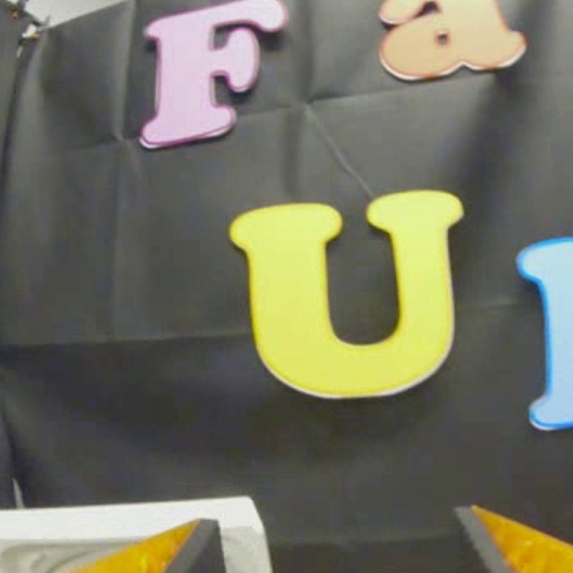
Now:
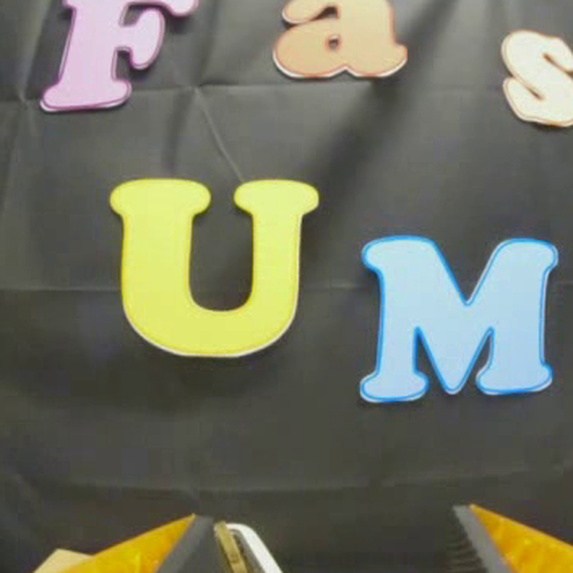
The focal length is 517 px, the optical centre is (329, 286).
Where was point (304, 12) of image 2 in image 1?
[402, 10]
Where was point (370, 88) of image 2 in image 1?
[493, 81]
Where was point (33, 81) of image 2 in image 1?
[129, 119]
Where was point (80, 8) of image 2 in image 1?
[164, 38]
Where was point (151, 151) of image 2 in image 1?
[269, 177]
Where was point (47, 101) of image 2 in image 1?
[148, 137]
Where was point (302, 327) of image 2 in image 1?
[461, 352]
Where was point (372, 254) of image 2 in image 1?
[528, 262]
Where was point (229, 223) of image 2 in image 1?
[366, 245]
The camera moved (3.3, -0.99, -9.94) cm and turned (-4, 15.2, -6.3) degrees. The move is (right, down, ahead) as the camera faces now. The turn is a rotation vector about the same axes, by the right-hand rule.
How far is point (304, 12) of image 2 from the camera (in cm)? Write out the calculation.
Match in image 1: (402, 10)
Lens distortion: too large to triangulate
Estimated depth: about 94.0 cm
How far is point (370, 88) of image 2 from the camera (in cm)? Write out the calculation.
Match in image 1: (493, 81)
Lens distortion: too large to triangulate
Estimated depth: about 93.6 cm
